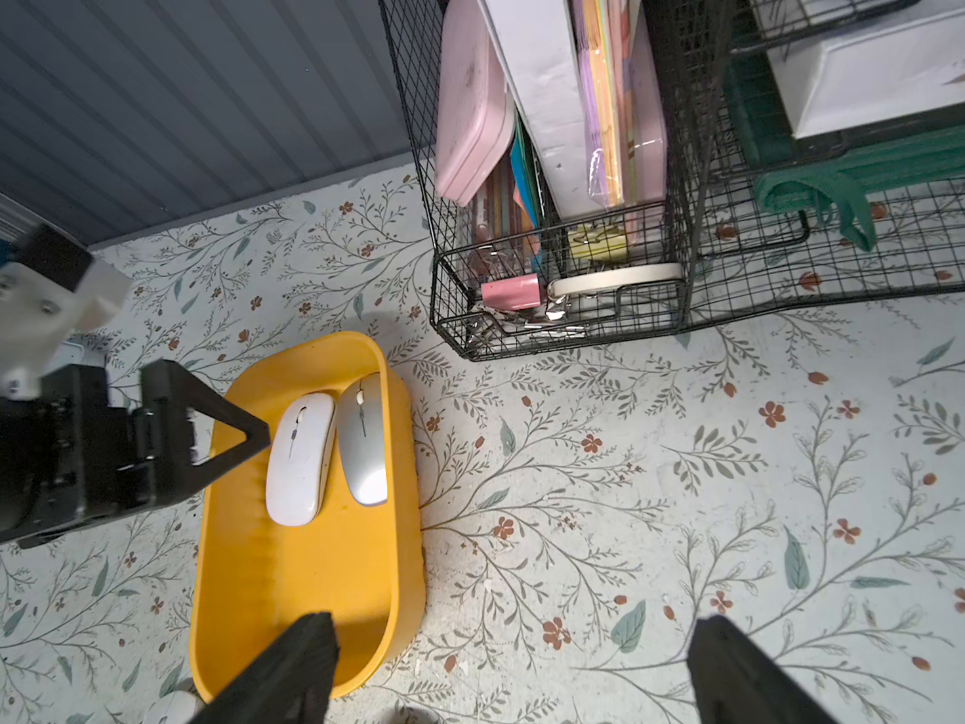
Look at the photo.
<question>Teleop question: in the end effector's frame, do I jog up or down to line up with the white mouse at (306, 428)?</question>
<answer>down</answer>
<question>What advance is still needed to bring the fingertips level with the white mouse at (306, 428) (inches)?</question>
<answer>~10.4 inches</answer>
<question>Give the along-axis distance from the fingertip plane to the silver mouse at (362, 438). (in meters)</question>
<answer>~0.251 meters</answer>
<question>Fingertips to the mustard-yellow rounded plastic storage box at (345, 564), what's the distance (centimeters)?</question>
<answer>~31.9 centimeters</answer>
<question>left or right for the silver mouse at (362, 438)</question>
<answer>left</answer>
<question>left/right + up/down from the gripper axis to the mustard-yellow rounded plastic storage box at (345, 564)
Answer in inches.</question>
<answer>5.7 inches to the left, 7.9 inches down</answer>
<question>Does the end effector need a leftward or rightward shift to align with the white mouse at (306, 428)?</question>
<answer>left</answer>
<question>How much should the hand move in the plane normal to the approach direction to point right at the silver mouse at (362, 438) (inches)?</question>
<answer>5.2 inches to the left, 4.6 inches down</answer>
